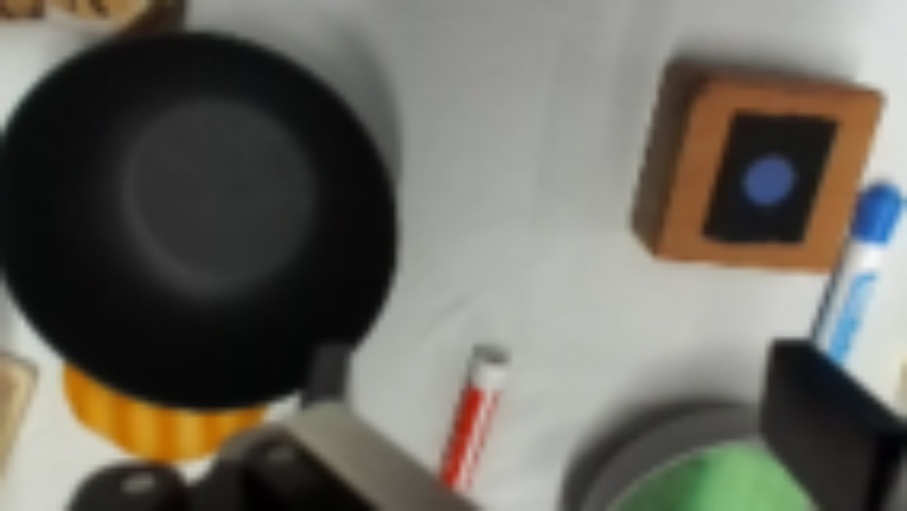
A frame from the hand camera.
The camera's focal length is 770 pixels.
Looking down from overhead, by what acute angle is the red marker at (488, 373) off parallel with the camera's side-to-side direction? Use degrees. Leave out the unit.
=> 78
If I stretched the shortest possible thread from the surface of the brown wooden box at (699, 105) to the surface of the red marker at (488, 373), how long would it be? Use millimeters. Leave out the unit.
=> 97
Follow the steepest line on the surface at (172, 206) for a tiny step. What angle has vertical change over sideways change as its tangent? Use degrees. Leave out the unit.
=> 2
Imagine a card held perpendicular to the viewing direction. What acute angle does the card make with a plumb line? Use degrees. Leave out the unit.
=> 69
